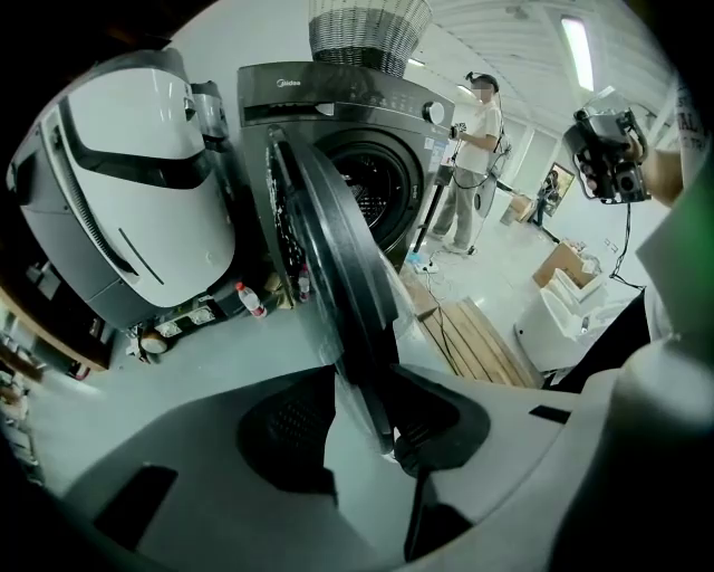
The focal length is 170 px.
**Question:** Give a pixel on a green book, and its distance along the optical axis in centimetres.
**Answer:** I don't see a green book.

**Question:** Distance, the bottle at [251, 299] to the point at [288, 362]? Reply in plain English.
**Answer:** Approximately 30.1 centimetres.

